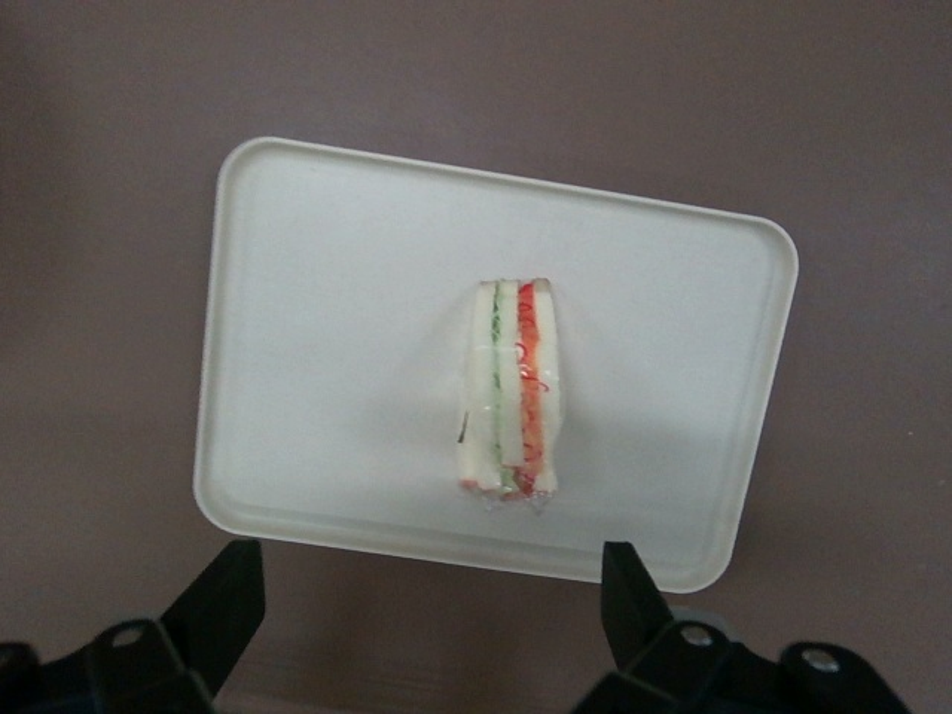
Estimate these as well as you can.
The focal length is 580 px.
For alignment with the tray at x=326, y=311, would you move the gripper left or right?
Left
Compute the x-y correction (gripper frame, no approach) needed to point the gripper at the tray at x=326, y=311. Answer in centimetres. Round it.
9 centimetres left; 5 centimetres up
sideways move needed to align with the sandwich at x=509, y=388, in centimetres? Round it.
3 centimetres right
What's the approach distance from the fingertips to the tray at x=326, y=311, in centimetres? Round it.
23 centimetres
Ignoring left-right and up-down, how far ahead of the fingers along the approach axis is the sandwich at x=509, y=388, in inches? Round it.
7 inches
